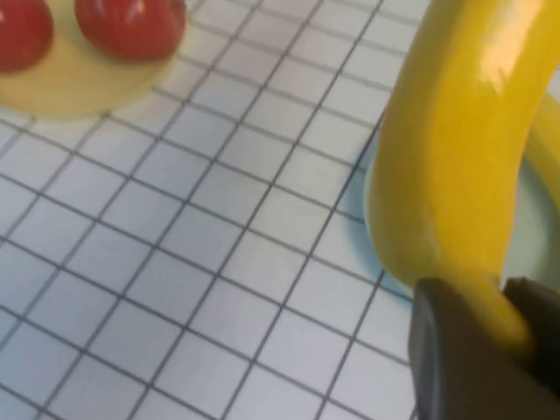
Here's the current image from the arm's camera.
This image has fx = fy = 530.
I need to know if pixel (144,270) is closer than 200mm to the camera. no
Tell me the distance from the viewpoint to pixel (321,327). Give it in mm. 337
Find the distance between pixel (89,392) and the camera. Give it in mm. 321
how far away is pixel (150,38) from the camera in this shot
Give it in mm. 406
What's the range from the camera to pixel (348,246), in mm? 364
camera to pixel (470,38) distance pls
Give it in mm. 121
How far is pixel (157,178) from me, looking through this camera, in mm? 390
